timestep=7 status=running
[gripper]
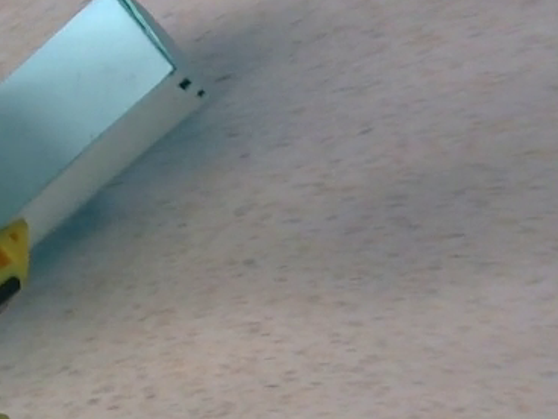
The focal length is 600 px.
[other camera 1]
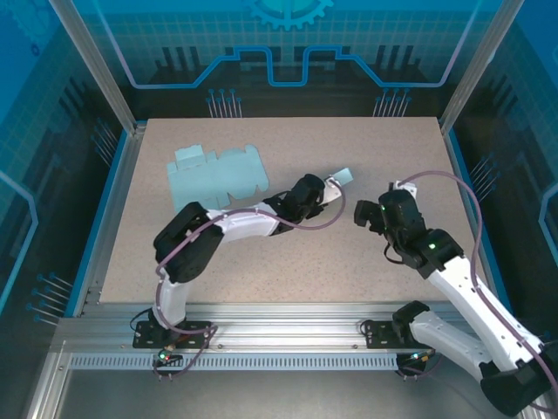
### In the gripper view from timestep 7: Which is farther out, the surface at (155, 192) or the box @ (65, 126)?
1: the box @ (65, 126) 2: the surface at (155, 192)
2: the surface at (155, 192)

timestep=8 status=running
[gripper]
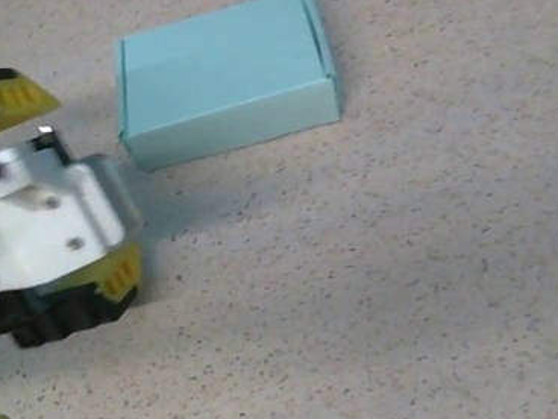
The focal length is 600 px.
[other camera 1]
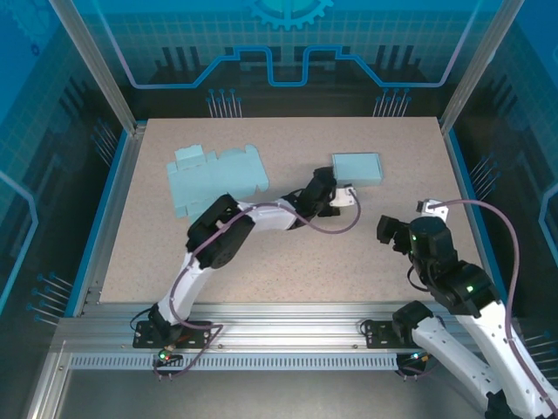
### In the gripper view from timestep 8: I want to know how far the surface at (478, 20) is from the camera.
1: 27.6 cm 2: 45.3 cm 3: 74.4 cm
2: 45.3 cm

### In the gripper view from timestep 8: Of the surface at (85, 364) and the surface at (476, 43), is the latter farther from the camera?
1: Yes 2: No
1: Yes

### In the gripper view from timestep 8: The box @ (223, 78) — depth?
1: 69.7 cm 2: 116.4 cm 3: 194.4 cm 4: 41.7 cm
4: 41.7 cm

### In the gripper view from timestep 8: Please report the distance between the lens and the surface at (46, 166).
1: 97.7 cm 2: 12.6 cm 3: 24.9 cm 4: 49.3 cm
3: 24.9 cm

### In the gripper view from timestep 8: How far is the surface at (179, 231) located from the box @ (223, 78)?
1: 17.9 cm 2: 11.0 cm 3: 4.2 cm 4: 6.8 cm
2: 11.0 cm

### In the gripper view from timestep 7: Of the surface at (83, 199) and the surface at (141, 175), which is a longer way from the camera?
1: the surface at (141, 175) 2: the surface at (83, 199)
1: the surface at (141, 175)

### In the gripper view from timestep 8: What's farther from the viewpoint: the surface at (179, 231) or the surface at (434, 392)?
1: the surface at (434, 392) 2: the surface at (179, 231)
2: the surface at (179, 231)

